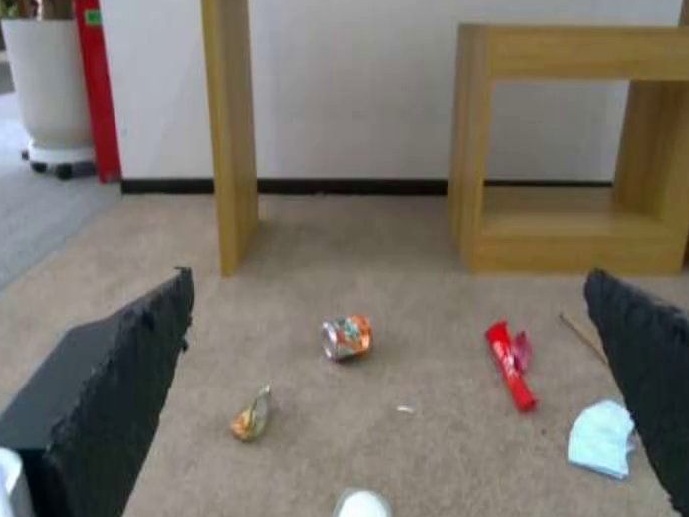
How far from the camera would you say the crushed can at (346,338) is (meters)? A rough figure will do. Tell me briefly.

About 1.0 m.

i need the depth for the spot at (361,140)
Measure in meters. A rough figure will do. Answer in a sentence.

The camera is 1.8 m from the spot at (361,140).

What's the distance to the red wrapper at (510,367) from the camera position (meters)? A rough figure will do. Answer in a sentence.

The depth is 0.9 m.

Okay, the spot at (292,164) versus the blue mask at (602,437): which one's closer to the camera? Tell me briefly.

Should be the blue mask at (602,437).

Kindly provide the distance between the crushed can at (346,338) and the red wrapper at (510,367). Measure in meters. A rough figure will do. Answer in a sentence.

It's about 0.3 m.

